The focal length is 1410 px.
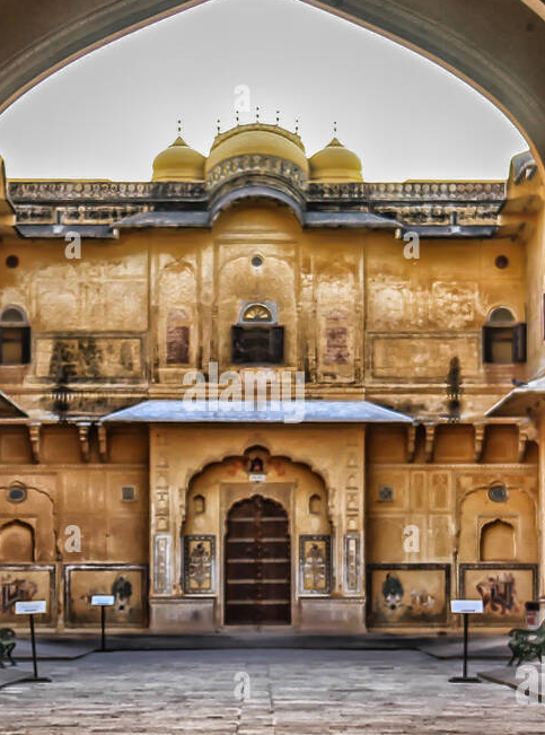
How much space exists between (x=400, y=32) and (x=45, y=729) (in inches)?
266

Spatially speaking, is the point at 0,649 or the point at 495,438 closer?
the point at 0,649

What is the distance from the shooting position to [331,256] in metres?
23.5

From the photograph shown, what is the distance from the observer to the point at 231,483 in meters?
22.7

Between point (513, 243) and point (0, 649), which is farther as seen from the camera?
point (513, 243)

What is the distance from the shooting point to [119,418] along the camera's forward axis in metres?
22.1

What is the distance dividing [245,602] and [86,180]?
7.57m

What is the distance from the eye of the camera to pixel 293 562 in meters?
22.5

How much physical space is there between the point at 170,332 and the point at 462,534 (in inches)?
229

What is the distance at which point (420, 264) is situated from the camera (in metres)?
23.6

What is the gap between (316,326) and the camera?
23.3 m

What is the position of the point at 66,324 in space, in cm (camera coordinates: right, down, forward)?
(-343, -71, 2340)

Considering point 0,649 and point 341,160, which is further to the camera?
point 341,160

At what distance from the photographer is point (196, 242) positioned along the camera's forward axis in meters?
23.3

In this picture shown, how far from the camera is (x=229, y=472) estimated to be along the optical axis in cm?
2271

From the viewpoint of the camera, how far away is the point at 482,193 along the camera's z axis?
77.7 feet

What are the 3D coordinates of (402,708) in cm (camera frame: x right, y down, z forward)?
(117, 308, 1259)

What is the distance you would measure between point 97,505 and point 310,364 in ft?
13.8

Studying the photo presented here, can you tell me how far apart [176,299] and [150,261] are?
78cm

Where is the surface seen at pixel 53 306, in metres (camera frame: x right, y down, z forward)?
(-3.64, -1.01, 23.44)

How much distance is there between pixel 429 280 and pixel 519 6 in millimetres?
17365
